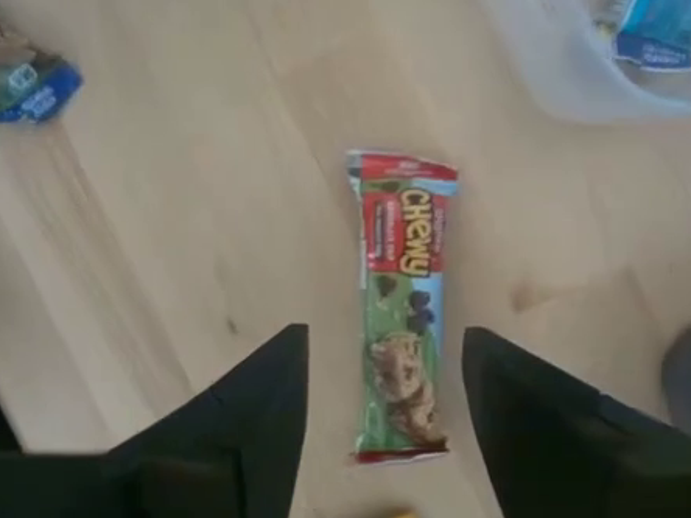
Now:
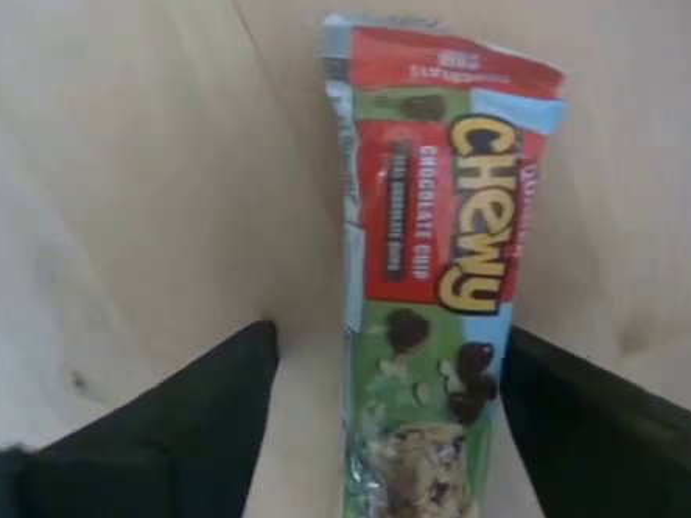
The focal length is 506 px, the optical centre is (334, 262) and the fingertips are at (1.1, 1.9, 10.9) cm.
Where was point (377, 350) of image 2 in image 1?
[373, 296]
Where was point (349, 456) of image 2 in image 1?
[364, 359]
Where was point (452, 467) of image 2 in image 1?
[414, 358]
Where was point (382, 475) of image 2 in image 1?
[378, 361]
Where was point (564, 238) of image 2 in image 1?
[475, 252]
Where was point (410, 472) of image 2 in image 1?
[392, 359]
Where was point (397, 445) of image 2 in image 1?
[385, 345]
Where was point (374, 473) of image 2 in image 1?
[376, 361]
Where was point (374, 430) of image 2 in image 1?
[374, 337]
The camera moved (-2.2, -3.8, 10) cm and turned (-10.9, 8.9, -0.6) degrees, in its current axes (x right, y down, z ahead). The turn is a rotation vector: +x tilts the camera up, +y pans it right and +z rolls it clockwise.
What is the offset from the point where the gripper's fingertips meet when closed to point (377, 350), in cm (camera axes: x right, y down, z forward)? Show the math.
Match in image 1: (373, 296)
Lens distortion: small
Without the rotation = (373, 296) rotated by (10.9, -8.9, 0.6) degrees = (294, 199)
Disparity in y = 199 - 350 = -151 px
Pixels from centre = 199 - 262 = -63 px
Depth = (focal length × move down - pixels from centre × move ahead) / disparity = (506 × (-3.8) - (-63) × 10) / (-151) = (-1922.8 - (-630)) / (-151) = -1292.8 / (-151) = 8.6 cm
Right of the camera = (x - centre x) × depth / focal length = (377 - 334) × 8.6 / 506 = 0.7 cm
Down from the camera = (y - centre y) × depth / focal length = (350 - 262) × 8.6 / 506 = 1.5 cm
From the fingertips = (right, down, depth) - fingertips = (0.7, 1.5, 8.6) - (1.1, 1.9, 10.9) = (-0.4, -0.4, -2.3) cm
Is that point where the fingertips would close? maybe
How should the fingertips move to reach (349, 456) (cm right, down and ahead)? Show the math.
Match in image 1: (364, 359)
Lens distortion: small
Without the rotation = (364, 359) rotated by (10.9, -8.9, 0.6) degrees = (285, 261)
Disparity in y = 261 - 456 = -195 px
Pixels from centre = 261 - 262 = -1 px
Depth = (focal length × move down - pixels from centre × move ahead) / disparity = (506 × (-3.8) - (-1) × 10) / (-195) = (-1922.8 - (-10)) / (-195) = -1912.8 / (-195) = 9.8 cm
Right of the camera = (x - centre x) × depth / focal length = (349 - 334) × 9.8 / 506 = 0.3 cm
Down from the camera = (y - centre y) × depth / focal length = (456 - 262) × 9.8 / 506 = 3.8 cm
From the fingertips = (right, down, depth) - fingertips = (0.3, 3.8, 9.8) - (1.1, 1.9, 10.9) = (-0.8, 1.9, -1.1) cm
Is that point where the fingertips would close? maybe
